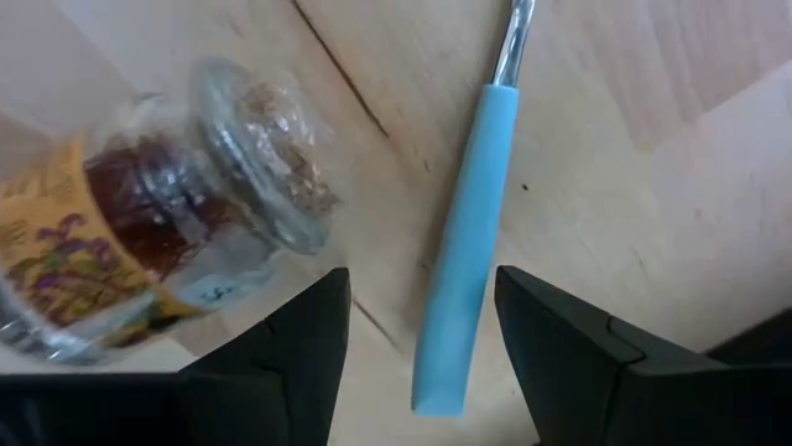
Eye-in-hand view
In the camera image, does the small jar located at (150, 249) fail to be on the gripper's left? No.
Of the blue-handled utensil located at (464, 249) or the small jar located at (150, 249), which one would someone be wrong to call the one on the left in this photo? The blue-handled utensil.
Which of the small jar located at (150, 249) or the blue-handled utensil located at (464, 249) would a ball rolled straight from the camera at constant speed take longer to hit, if aimed at each in turn? The blue-handled utensil.
